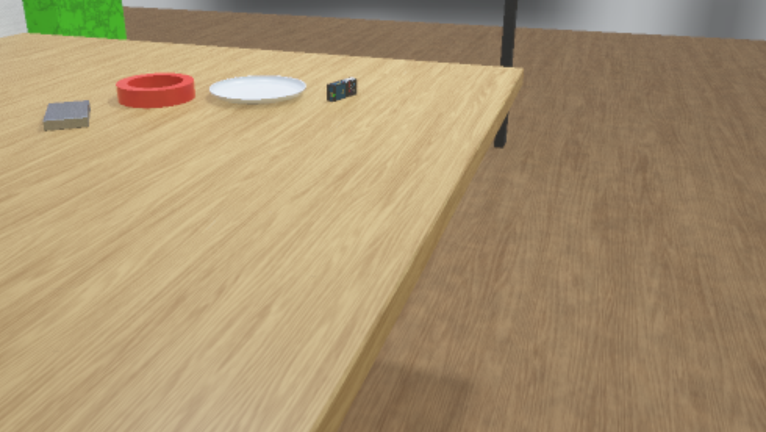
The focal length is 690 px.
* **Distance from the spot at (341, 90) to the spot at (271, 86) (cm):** 12.2 centimeters
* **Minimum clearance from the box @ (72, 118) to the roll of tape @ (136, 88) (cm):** 4.1 centimeters
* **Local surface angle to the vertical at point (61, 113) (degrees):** 88°
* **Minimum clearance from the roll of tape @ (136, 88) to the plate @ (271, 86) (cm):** 2.1 centimeters
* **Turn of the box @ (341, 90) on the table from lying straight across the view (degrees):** 53°
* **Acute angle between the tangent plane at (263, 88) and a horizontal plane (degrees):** 2°
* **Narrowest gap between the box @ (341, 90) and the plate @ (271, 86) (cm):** 3.5 centimeters
